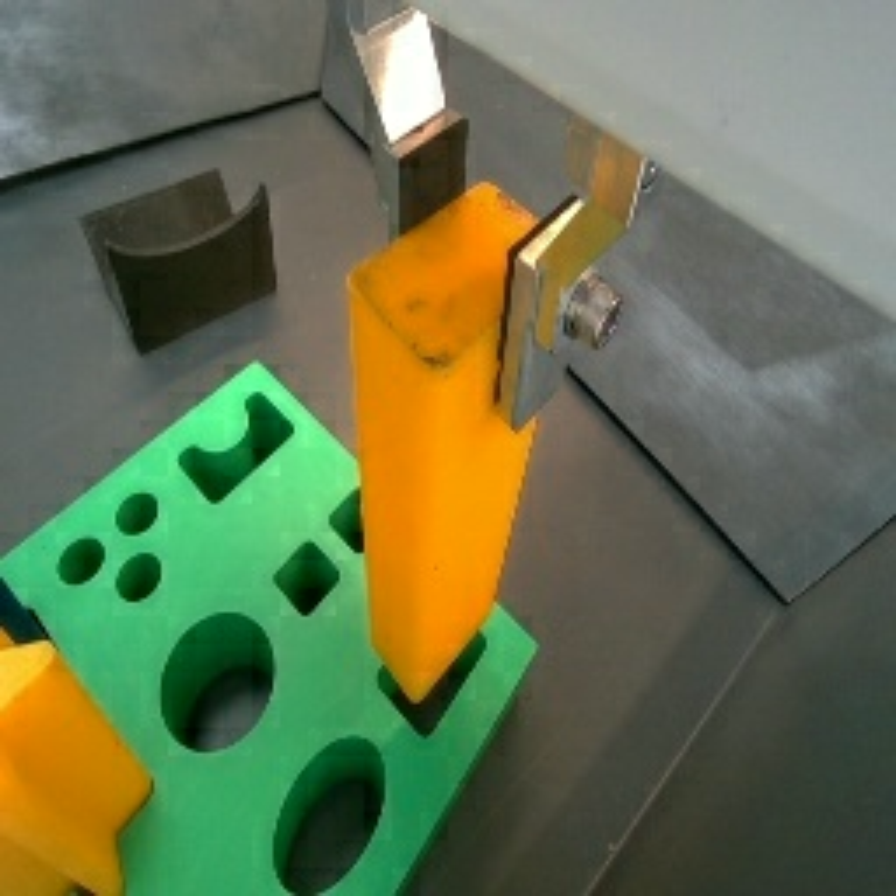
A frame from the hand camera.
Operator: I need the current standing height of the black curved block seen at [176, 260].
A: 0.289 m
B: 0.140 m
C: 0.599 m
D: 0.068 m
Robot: D
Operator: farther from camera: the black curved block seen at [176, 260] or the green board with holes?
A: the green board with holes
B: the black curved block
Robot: B
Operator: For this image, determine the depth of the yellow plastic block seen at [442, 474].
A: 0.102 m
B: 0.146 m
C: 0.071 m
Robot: B
